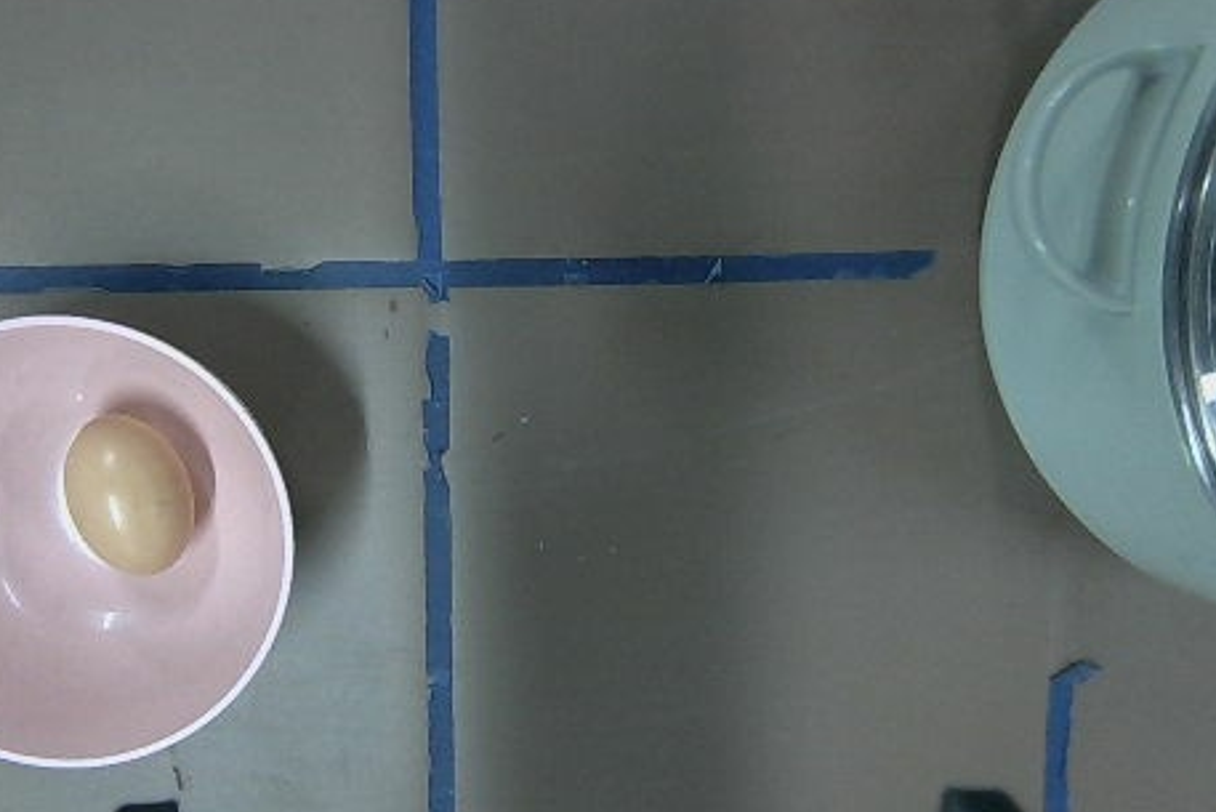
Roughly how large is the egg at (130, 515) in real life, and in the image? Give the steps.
Actual size ≈ 5.5 cm
Opposite edges: (130, 416), (130, 573)
Size in the image = 573 − 416 = 157 px
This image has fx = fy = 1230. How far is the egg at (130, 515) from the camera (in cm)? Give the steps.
Distance = focal length × actual size ÷ size in the image = 1230 × 5.5 ÷ 157 = 43.1 cm
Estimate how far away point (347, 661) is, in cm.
47.3
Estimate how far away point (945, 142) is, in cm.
44.5
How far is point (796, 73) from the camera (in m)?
0.442
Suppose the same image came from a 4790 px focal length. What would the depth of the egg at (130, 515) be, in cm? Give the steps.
Distance = focal length × actual size ÷ size in the image = 4790 × 5.5 ÷ 157 = 167.8 cm
